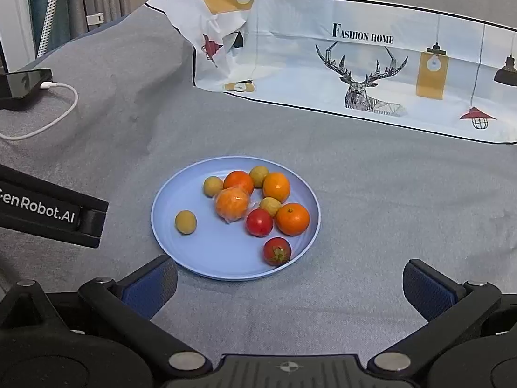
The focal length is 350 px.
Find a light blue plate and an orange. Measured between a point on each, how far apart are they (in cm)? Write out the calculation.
Light blue plate: at (219, 251), depth ≈ 37.1 cm
Orange: at (292, 219), depth ≈ 38.6 cm
Offset across the image ≈ 8.6 cm
Depth offset = 38.6 - 37.1 = 1.5 cm
Total distance = sqrt(offset across the image^2 + depth offset^2) = sqrt(8.6^2 + 1.5^2) = 8.7 cm
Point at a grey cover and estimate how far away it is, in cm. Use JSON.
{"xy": [502, 215], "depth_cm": 43.4}
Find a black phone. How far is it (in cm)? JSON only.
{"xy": [2, 91], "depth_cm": 29.9}
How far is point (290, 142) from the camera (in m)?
0.544
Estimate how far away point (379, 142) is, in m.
0.552
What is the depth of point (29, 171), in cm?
30.2
